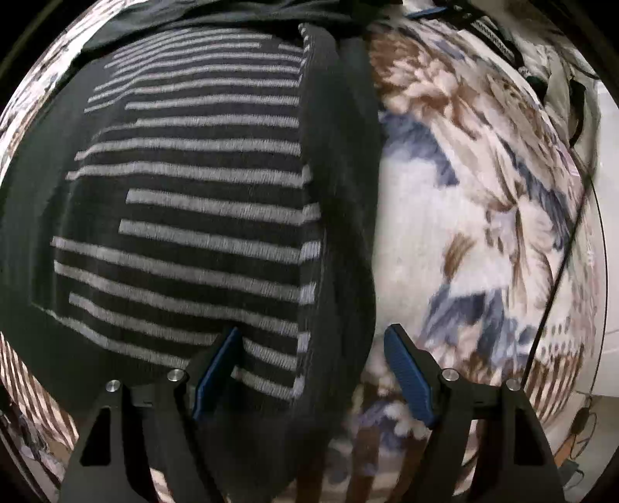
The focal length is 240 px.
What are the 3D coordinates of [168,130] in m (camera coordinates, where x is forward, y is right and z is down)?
(0.105, -0.085, -0.078)

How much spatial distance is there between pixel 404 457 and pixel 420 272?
11.3 centimetres

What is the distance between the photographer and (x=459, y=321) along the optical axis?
112mm

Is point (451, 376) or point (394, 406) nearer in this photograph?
point (451, 376)

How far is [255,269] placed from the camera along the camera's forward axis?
0.340 ft

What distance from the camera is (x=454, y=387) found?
2.43 inches

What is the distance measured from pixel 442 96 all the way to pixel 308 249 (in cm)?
16.7

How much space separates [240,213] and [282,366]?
7.2cm

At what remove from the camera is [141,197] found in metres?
0.10

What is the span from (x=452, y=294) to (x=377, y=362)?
55 millimetres

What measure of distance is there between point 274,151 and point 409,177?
7.4 cm

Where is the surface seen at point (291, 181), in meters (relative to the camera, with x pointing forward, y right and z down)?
(0.108, -0.010, -0.039)

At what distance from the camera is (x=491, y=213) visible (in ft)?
0.40

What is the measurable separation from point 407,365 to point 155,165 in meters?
0.16

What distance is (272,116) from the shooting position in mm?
111

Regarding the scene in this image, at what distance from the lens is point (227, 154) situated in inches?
4.21

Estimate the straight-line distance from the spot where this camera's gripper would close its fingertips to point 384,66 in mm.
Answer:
195

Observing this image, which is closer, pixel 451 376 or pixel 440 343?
pixel 451 376

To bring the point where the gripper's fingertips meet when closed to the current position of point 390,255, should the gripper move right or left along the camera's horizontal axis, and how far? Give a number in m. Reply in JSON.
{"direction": "right", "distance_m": 0.039}

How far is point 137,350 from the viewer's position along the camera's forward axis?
0.298ft

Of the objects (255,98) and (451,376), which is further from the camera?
(255,98)

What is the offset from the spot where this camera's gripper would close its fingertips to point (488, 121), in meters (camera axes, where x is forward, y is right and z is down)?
(0.005, 0.154, -0.159)

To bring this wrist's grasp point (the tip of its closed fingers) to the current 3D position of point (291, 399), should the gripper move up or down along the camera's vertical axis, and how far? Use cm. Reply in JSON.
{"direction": "down", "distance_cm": 2.7}

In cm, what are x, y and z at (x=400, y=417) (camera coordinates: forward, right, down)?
(10.4, 4.8, 8.4)

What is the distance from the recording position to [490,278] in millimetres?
116
